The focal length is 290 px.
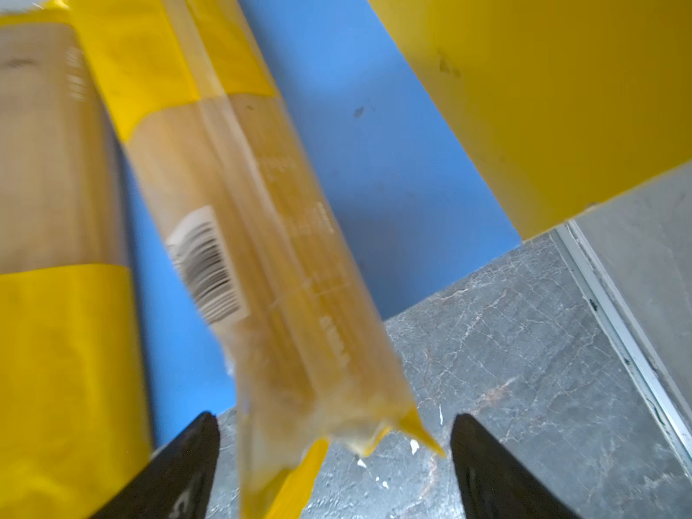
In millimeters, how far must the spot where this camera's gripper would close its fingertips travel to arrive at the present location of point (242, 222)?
70

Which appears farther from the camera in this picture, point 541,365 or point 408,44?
point 541,365

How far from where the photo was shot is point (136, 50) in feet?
0.408

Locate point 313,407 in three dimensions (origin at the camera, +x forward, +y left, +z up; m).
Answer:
(0.083, 0.009, -0.040)

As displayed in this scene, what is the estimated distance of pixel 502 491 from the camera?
0.067m

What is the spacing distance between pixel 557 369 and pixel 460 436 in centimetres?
22.2

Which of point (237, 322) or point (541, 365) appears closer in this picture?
point (237, 322)

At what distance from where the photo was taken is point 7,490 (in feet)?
0.298

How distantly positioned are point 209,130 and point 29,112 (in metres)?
0.100

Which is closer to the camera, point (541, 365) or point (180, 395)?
point (180, 395)

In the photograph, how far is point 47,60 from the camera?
0.141 m

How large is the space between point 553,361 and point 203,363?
0.274 m

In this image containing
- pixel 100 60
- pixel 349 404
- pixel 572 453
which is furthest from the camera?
pixel 572 453

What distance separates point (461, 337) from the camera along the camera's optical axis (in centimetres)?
26.2

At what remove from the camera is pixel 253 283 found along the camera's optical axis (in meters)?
0.092

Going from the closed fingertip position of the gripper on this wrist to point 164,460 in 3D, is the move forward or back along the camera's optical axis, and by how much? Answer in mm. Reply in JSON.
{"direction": "back", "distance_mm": 25}

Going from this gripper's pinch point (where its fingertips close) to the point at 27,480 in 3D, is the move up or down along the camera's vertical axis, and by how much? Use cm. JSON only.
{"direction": "down", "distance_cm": 1.9}

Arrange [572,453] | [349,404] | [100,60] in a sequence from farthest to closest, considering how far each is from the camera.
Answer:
[572,453] > [100,60] > [349,404]

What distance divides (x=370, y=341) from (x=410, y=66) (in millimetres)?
132

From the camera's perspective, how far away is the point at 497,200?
5.31 inches

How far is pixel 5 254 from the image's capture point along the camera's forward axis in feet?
0.371

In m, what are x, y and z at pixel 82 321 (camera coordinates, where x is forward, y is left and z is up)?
(0.114, 0.106, -0.023)

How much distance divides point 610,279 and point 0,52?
43.2 centimetres

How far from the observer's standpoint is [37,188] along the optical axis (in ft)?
0.408

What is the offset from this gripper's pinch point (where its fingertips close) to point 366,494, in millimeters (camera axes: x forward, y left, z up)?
(153, -21, -137)

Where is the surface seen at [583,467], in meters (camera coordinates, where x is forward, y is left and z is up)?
(0.239, -0.190, -0.156)
